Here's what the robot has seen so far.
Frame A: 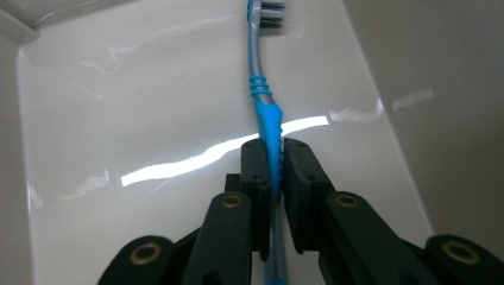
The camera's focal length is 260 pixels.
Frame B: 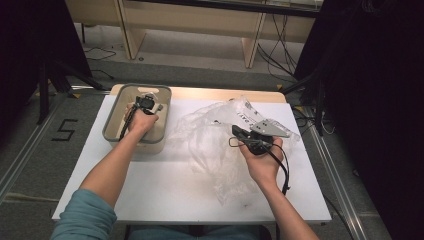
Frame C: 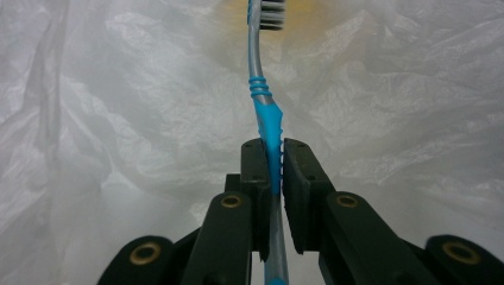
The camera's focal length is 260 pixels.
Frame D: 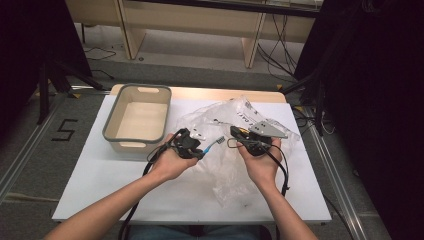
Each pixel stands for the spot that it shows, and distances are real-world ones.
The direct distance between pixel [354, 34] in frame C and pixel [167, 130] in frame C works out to 19 cm.
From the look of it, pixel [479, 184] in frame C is 18 cm from the camera.
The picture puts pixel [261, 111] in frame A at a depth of 9 cm.
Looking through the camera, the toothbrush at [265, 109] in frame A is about 9 cm away.
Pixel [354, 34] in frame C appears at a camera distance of 24 cm.
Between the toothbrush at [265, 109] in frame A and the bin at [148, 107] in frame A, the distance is 6 cm.
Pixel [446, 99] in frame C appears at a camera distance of 21 cm.
